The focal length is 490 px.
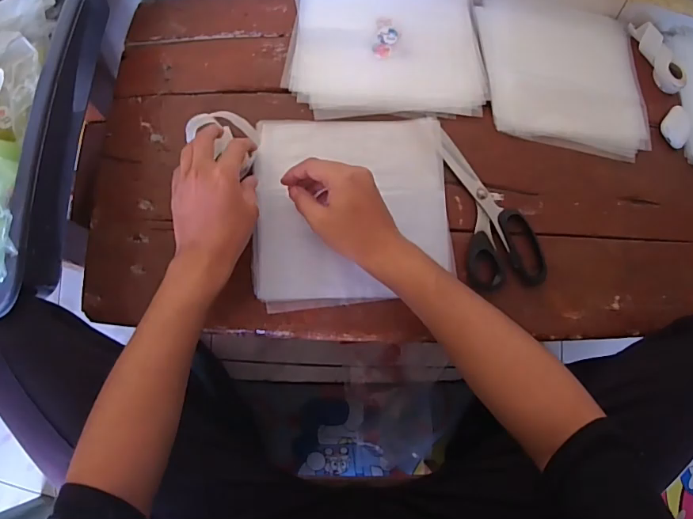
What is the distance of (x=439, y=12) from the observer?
548 mm

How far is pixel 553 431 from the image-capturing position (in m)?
0.35

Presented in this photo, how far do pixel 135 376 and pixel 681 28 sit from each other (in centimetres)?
83.0

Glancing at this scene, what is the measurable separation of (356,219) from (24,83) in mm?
353

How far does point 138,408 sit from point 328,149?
33.1 centimetres

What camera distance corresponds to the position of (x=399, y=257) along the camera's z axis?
0.42m

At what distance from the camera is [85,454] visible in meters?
0.31

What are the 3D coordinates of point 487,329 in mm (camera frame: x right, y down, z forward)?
(117, 58, 388)

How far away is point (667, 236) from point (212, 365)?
2.248 feet

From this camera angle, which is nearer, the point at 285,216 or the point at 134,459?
the point at 134,459

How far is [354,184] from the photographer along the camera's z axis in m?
0.43

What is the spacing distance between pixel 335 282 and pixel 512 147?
25.4 cm

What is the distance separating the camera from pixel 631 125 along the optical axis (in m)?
0.53

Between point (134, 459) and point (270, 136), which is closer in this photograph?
point (134, 459)

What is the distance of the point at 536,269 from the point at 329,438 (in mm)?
441

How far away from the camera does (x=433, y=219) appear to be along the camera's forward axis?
0.51 metres

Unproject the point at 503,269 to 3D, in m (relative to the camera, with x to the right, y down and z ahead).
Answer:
(0.167, 0.011, 0.499)

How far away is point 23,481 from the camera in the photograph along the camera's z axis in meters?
0.70

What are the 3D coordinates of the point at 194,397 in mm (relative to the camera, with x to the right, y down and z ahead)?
(-214, 199, 652)

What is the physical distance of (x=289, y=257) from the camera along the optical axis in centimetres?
50.0
